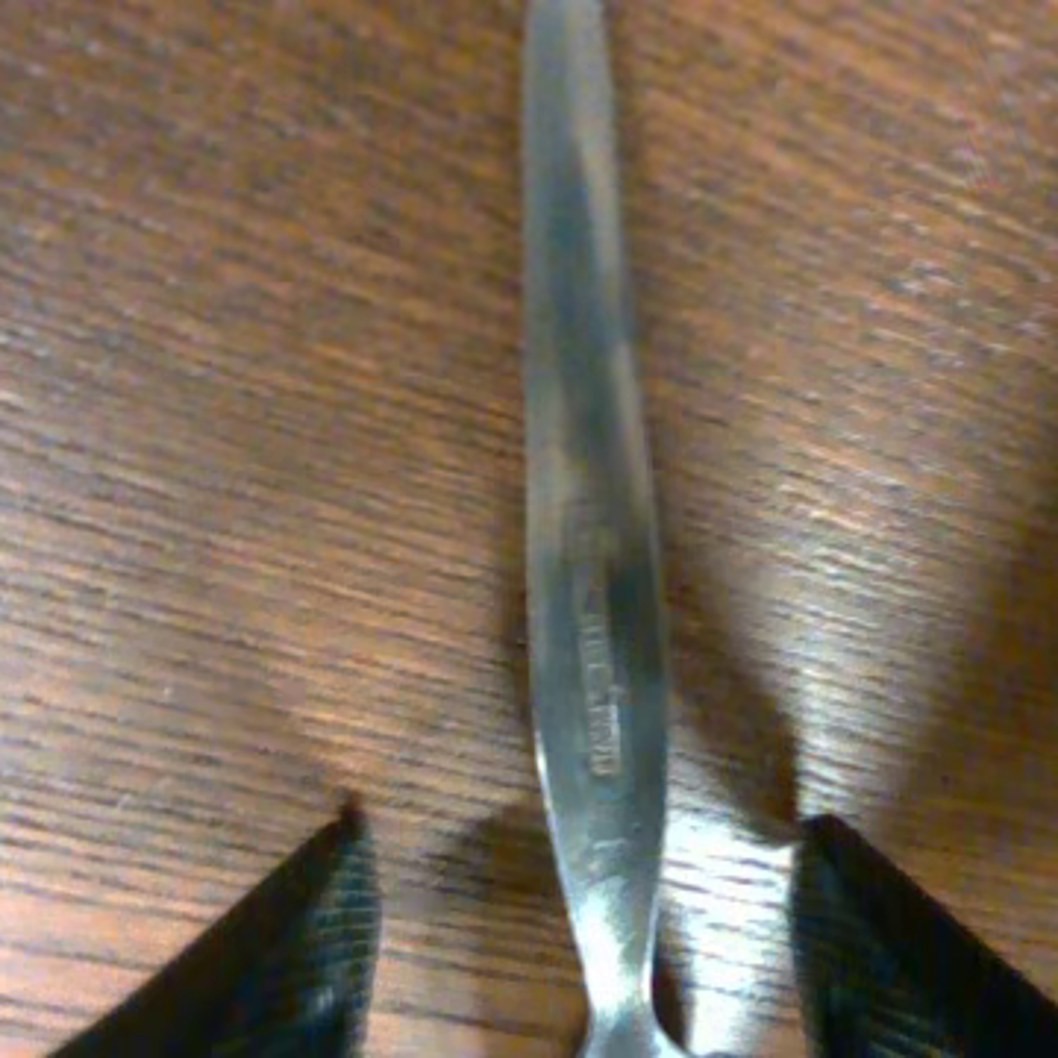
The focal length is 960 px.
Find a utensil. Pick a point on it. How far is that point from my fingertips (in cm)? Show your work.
Where the fingertips would meet: at (581, 869), depth ≈ 9.5 cm
Utensil: at (598, 615), depth ≈ 8.5 cm
Forward = object depth − fingertip depth = 8.5 − 9.5 = -1.0 cm
Right of the fingertips ≈ 0.2 cm
Down from the fingertips ≈ -2.6 cm
Distance = √(forward² + right² + down²) = √((-1.0)² + 0.2² + (-2.6)²) = 2.8 cm
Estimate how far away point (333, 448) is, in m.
0.083
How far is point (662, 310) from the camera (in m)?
0.082
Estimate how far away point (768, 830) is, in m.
0.102
